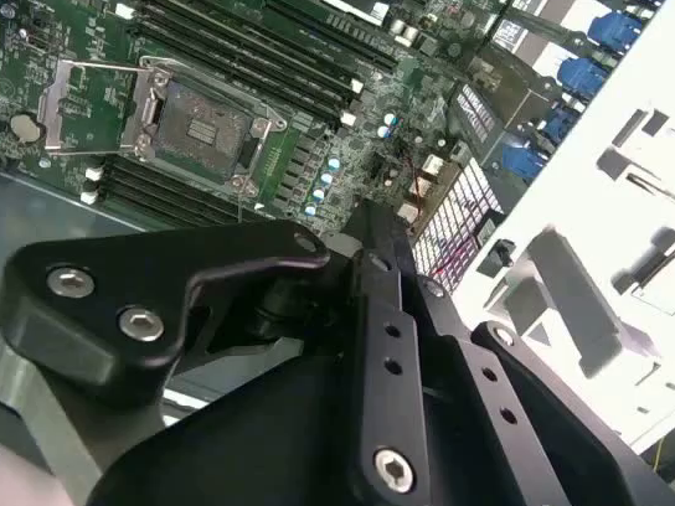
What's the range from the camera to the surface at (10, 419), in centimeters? 7.9
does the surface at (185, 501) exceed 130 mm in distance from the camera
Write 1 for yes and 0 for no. 0
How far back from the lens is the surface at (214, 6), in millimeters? 300
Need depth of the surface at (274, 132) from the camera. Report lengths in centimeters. 34.1
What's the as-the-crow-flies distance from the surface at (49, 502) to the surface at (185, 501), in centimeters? 44.4
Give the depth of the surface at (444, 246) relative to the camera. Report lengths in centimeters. 28.1
